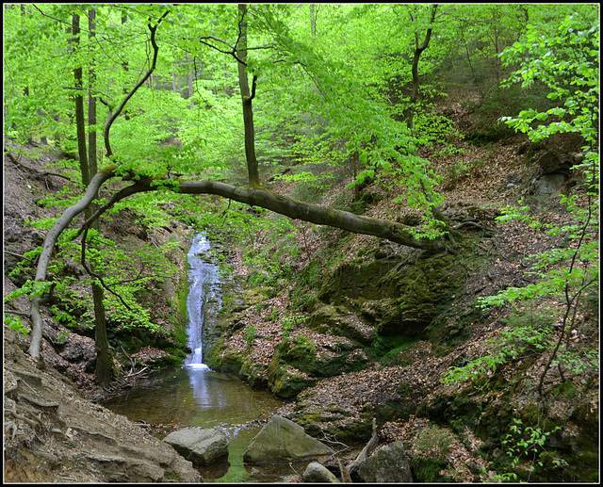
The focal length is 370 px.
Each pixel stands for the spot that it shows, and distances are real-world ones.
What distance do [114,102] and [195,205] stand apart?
125 inches

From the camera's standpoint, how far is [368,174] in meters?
6.29

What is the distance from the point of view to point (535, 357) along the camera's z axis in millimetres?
5457

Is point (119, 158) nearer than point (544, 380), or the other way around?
point (544, 380)

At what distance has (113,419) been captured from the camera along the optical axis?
6289 mm

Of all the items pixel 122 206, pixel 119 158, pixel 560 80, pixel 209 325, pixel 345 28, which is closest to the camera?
pixel 119 158

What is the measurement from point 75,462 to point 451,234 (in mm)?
8387

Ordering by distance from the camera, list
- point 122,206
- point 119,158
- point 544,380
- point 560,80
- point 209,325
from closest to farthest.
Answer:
point 544,380
point 119,158
point 122,206
point 560,80
point 209,325

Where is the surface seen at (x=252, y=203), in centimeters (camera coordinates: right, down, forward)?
(-102, -82, 764)

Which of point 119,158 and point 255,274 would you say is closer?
point 119,158

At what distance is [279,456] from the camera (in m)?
6.68

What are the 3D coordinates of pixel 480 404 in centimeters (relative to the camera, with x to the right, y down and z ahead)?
(276, 248, 571)

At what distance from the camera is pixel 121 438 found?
552 centimetres

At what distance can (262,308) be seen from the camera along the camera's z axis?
13703 millimetres

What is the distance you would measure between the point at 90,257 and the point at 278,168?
44.6 feet

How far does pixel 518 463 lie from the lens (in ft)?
15.4

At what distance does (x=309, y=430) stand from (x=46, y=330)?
7.22m

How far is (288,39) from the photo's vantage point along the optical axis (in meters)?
5.88

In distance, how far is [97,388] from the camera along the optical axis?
31.2ft

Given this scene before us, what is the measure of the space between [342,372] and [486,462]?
433 cm

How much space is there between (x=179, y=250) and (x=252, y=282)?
211 inches

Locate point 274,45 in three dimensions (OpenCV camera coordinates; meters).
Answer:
(-0.45, -3.29, 6.17)

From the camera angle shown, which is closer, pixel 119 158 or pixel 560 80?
pixel 119 158
